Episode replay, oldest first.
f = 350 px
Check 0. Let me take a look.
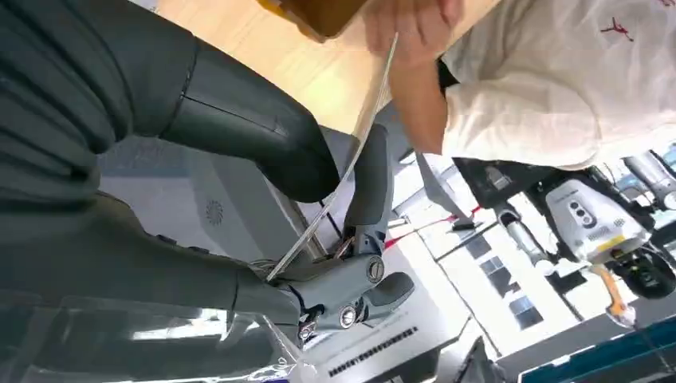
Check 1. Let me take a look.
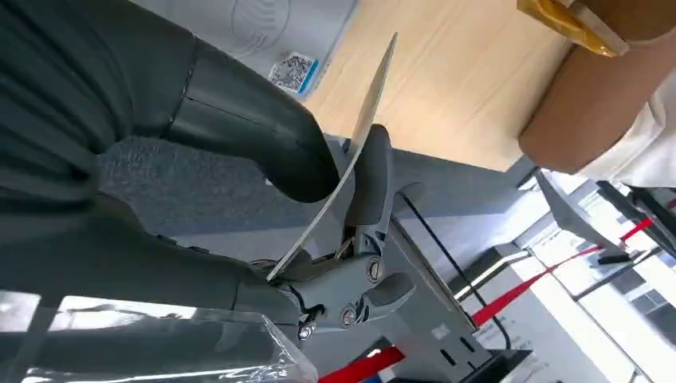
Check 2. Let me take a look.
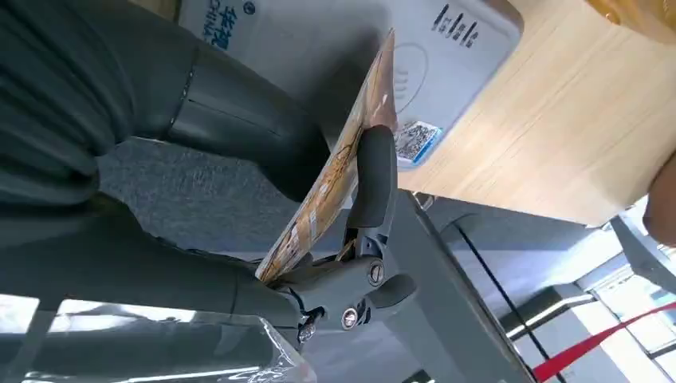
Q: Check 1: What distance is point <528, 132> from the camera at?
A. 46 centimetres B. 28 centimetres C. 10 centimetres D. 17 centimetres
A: A
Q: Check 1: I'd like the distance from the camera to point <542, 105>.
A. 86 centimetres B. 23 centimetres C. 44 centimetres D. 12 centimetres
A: C
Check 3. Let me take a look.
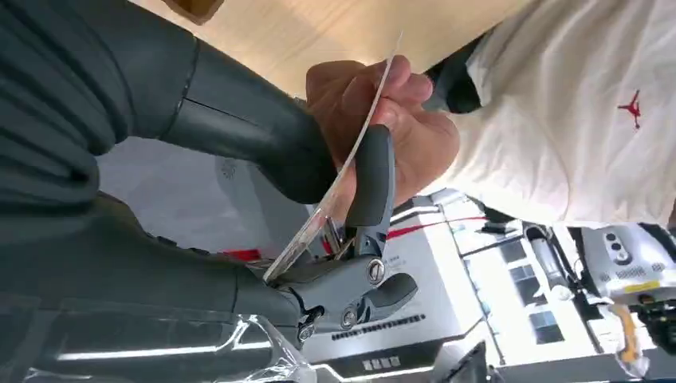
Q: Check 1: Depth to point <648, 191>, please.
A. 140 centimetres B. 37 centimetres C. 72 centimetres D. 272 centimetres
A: C
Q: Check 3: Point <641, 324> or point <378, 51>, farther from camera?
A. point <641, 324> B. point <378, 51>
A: A
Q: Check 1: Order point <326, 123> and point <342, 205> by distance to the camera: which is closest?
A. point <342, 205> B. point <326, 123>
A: B
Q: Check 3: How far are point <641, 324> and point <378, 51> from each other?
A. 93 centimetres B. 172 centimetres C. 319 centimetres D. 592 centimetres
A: B
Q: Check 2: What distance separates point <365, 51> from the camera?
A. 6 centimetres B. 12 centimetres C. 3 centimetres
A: B
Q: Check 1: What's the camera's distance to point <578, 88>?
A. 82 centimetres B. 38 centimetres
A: B
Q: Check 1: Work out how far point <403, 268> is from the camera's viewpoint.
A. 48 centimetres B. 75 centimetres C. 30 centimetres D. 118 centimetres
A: D
